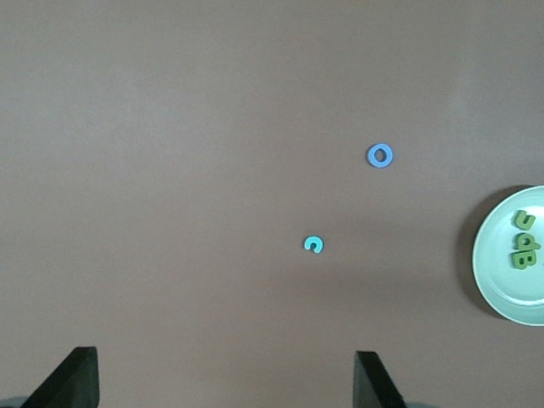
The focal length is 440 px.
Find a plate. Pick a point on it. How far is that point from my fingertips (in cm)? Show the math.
Where the fingertips would meet: at (226, 371), depth ≈ 16.4 cm
Plate: at (541, 259), depth ≈ 61.4 cm
Ahead = object depth − fingertip depth = 61.4 − 16.4 = 45.0 cm
Right of the fingertips ≈ 41.9 cm
Down from the fingertips ≈ 1.2 cm
Distance = √(ahead² + right² + down²) = √(45.0² + 41.9² + 1.2²) = 61.5 cm
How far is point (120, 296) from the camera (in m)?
0.624
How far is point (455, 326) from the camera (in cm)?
63.1
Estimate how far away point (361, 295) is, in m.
0.627
